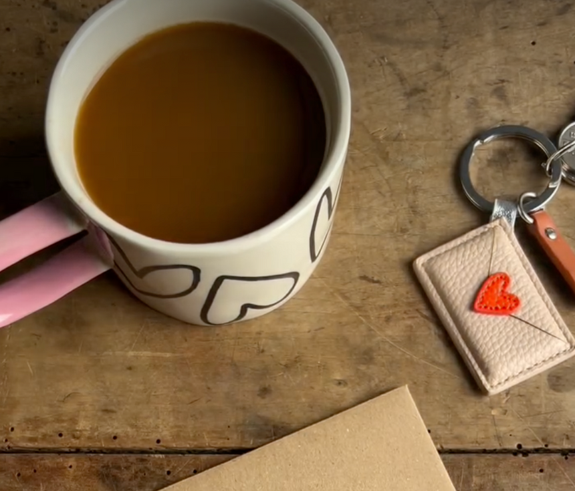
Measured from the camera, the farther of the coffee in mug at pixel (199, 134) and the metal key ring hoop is the metal key ring hoop.
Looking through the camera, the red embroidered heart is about three hundred sixty-seven millimetres away.
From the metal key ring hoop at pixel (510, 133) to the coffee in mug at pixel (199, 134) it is one hundred fourteen millimetres.
